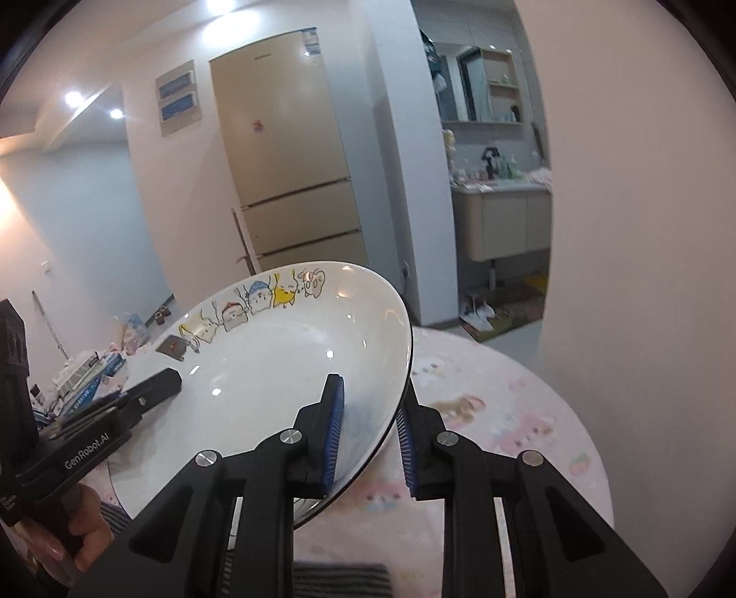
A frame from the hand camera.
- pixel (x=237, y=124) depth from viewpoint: 96.6 centimetres
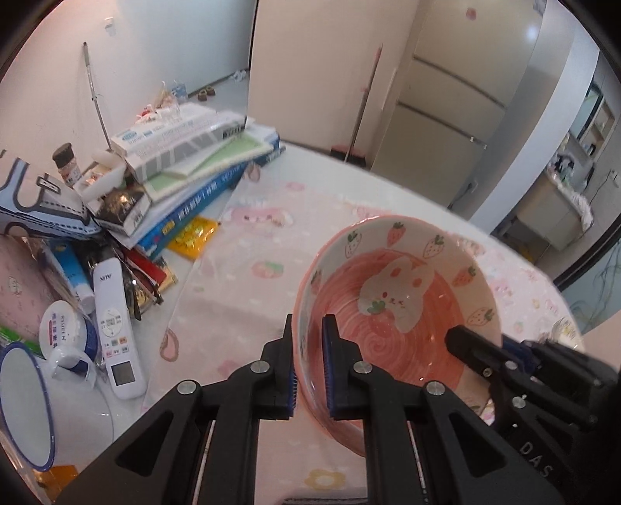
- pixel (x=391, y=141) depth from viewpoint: 101.5 centimetres
